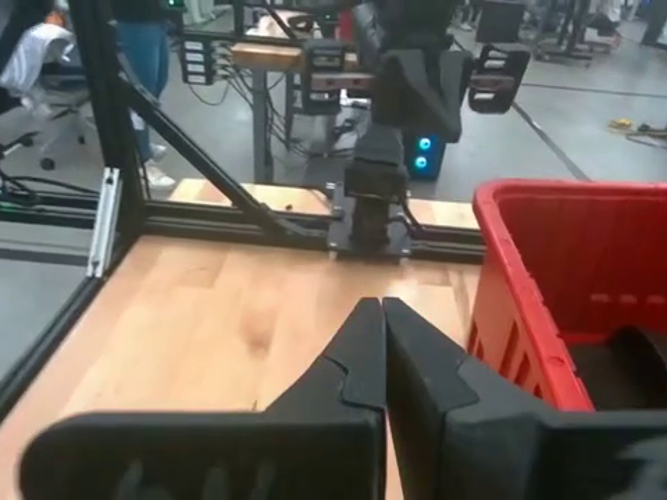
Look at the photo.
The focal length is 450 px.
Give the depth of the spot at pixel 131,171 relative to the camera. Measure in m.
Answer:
0.650
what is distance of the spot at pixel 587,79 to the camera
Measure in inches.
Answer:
193.0
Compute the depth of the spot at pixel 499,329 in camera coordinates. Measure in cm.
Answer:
41.3
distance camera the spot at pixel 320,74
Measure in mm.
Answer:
355
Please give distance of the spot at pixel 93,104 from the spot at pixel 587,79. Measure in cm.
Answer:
558.9
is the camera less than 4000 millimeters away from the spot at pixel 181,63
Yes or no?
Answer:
yes
